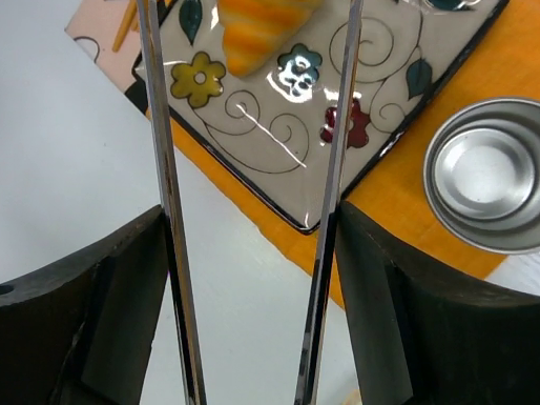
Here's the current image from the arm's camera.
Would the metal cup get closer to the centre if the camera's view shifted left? no
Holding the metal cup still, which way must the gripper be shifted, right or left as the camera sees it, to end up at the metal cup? right
